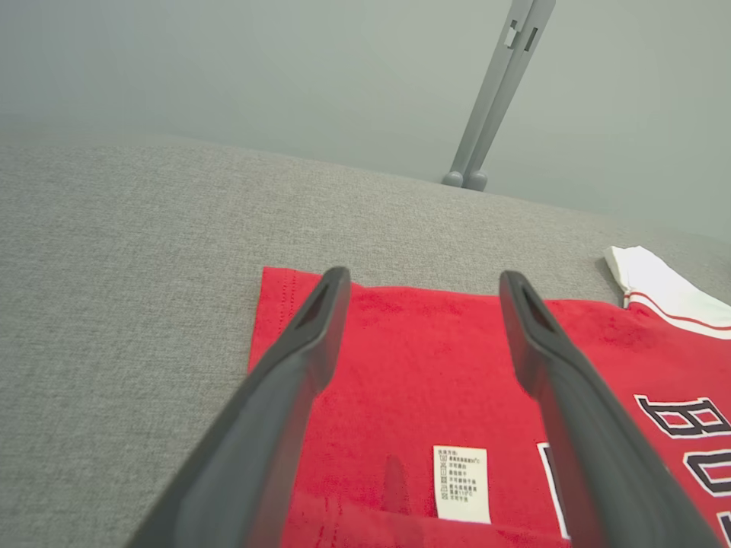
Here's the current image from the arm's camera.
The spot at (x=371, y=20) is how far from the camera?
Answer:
approximately 0.504 m
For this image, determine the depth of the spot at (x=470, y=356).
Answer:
approximately 0.209 m
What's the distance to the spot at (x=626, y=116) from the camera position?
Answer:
approximately 0.617 m
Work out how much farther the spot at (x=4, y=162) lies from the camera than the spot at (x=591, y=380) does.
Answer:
approximately 0.196 m
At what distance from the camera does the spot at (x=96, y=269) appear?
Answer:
approximately 0.211 m
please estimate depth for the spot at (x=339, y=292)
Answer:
approximately 0.095 m
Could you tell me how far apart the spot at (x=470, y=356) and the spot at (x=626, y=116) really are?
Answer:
approximately 0.680 m
